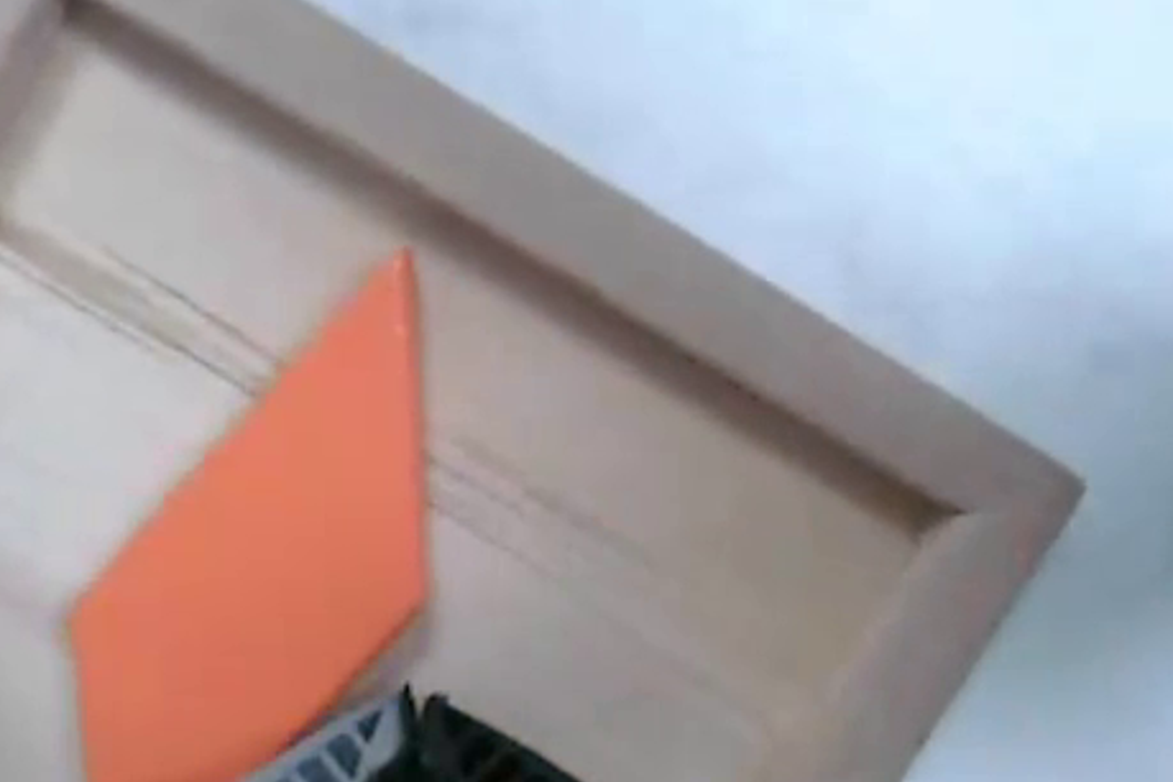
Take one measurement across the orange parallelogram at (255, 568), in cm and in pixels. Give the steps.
Physical span ≈ 2.8 cm
Opposite edges: (169, 491), (367, 669)
Apparent span = √((367 - 169)² + (669 - 491)²) = 266 px
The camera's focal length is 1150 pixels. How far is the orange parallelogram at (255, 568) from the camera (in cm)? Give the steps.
Depth = focal length · physical span / apparent span = 1150 · 2.8 / 266 = 12.1 cm
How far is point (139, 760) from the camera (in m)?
0.124
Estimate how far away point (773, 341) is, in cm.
11.4
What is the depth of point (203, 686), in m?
0.122
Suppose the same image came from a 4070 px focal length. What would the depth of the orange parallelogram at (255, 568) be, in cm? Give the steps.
Depth = focal length · physical span / apparent span = 4070 · 2.8 / 266 = 42.8 cm
